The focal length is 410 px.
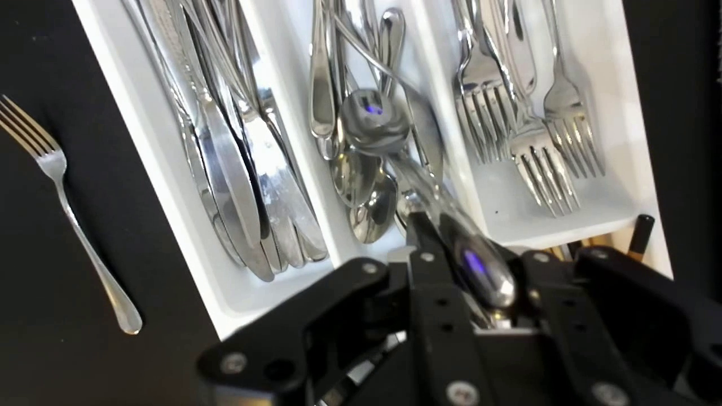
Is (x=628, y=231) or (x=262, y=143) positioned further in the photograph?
(x=262, y=143)

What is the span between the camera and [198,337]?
340mm

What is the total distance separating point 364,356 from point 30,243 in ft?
1.146

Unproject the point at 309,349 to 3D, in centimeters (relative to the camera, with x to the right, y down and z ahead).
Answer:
(-1.2, 3.3, 9.5)

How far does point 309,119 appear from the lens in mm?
268

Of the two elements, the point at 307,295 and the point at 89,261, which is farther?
the point at 89,261

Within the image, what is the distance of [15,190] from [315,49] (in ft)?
0.878

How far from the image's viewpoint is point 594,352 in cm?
7.9

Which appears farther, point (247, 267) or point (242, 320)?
point (247, 267)

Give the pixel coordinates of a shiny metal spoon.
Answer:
[428, 191]

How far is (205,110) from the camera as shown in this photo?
11.11 inches

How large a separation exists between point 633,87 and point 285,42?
0.202 m

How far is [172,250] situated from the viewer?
0.325 m

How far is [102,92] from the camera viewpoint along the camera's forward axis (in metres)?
0.302

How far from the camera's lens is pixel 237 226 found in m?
0.301

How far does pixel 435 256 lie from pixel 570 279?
38mm

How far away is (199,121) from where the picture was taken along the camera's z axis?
28.5cm

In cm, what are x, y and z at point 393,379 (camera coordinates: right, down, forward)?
(0.6, 3.5, 8.3)
